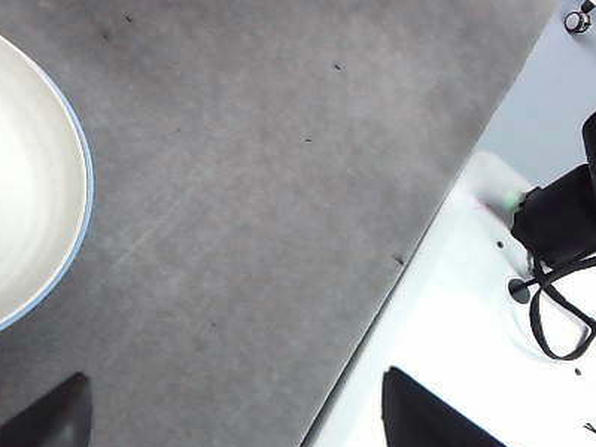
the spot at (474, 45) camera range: 24.6 in
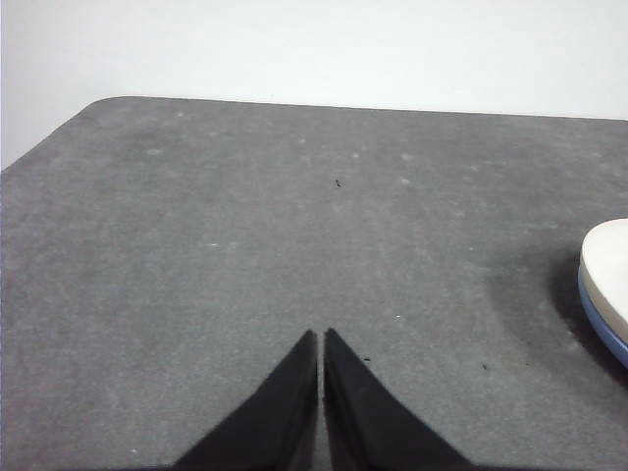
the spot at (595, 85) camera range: 28.0 in
